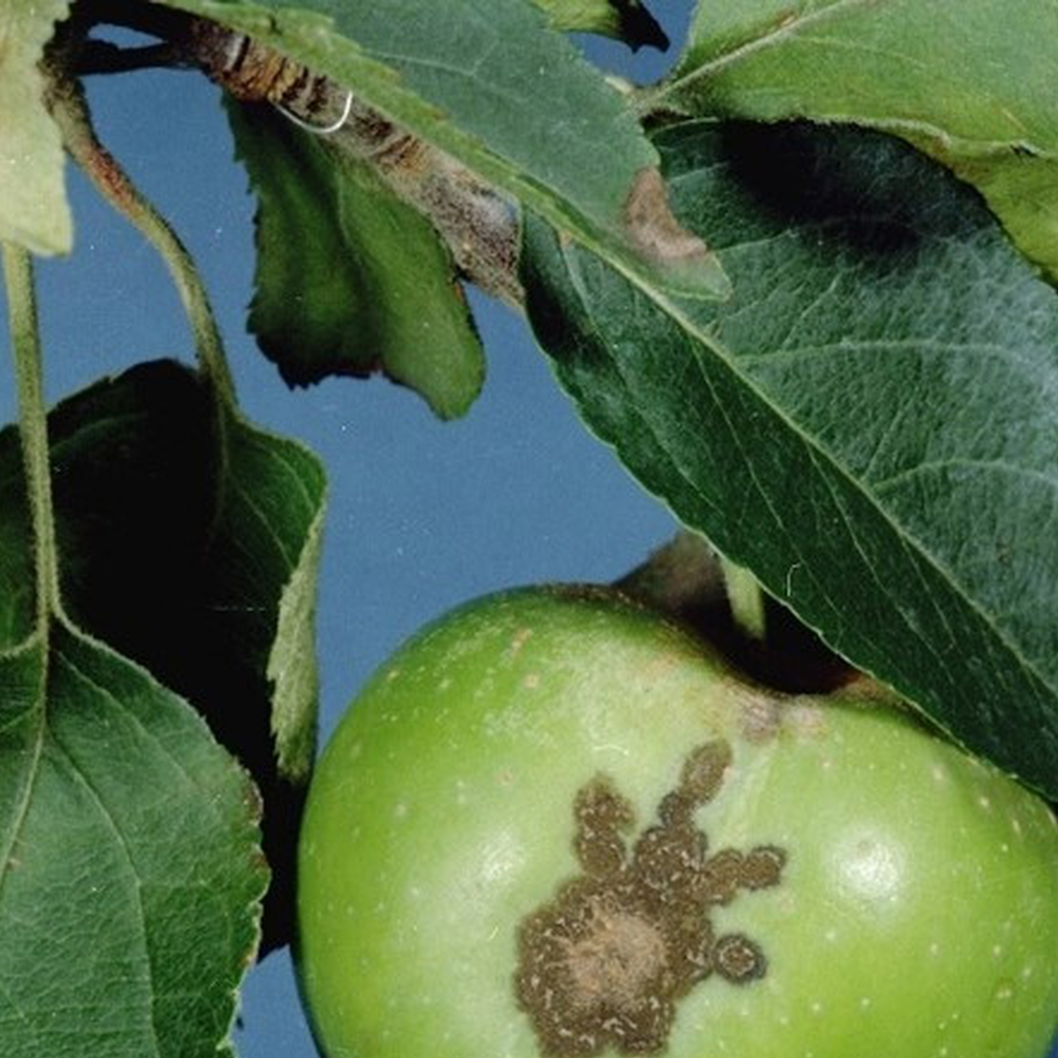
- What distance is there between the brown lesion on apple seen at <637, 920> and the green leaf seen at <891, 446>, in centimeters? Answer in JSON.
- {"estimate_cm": 3.9}
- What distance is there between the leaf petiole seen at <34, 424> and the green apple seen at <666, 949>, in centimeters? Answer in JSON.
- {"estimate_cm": 6.2}
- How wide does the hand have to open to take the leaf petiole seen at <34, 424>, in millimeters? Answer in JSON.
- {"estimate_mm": 2}
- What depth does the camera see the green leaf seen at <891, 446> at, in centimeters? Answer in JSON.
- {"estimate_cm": 26.9}
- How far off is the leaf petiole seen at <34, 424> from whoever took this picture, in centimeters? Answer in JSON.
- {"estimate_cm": 28.3}
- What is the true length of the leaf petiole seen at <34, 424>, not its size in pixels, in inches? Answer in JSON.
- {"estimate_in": 1.1}
